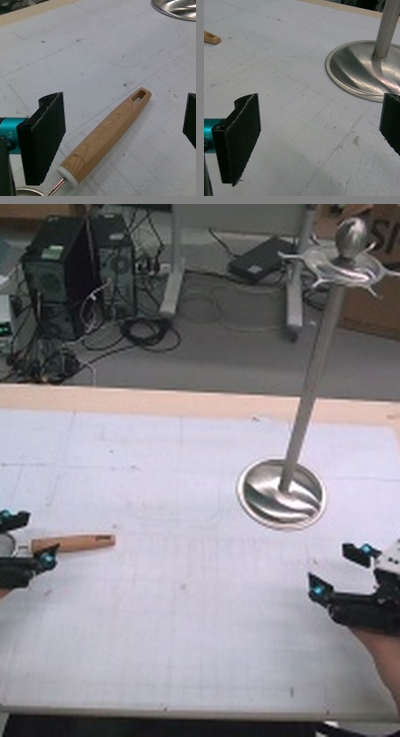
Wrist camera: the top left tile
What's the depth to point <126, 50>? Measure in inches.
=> about 10.9 inches
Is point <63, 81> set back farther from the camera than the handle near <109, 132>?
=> yep
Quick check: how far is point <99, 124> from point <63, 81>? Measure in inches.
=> about 3.0 inches
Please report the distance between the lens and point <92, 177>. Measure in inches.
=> about 6.2 inches
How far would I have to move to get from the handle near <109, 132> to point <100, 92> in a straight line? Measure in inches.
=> about 2.6 inches
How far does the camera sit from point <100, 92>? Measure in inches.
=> about 8.7 inches
